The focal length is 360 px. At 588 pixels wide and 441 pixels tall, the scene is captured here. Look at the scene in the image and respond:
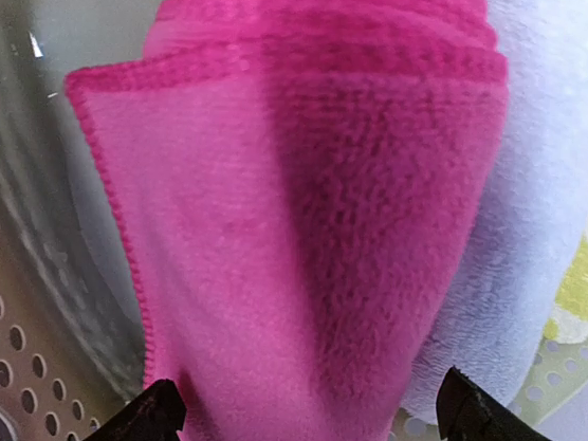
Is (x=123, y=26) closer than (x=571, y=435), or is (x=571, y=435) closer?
(x=123, y=26)

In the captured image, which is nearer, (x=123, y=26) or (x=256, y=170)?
(x=256, y=170)

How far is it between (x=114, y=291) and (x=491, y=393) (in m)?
0.153

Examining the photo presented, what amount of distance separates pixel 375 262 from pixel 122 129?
5.8 cm

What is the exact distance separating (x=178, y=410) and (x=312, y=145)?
0.289 ft

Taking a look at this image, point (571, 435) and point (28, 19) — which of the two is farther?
point (571, 435)

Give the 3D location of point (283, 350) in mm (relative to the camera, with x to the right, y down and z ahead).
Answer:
(-2, 29, 77)

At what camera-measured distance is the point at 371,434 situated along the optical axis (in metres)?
0.097

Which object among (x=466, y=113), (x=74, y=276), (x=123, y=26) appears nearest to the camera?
(x=466, y=113)

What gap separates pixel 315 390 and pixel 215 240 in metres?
0.046

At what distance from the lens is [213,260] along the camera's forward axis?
70 millimetres

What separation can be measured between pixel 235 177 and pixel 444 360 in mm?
102

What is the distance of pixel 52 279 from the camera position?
110 millimetres

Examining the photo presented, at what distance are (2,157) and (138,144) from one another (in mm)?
66

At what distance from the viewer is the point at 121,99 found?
0.062 metres

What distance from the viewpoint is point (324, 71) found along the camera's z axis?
0.054m

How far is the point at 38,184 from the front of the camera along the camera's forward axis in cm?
9.5

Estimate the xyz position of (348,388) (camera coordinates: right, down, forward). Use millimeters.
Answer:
(14, 43, 84)

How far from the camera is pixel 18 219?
0.316 ft

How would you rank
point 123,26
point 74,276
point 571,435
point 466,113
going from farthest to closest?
point 571,435, point 74,276, point 123,26, point 466,113

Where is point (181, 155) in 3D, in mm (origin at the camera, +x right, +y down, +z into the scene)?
(-21, -12, 62)

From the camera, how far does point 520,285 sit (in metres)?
0.096

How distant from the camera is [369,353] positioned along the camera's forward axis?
0.081 m
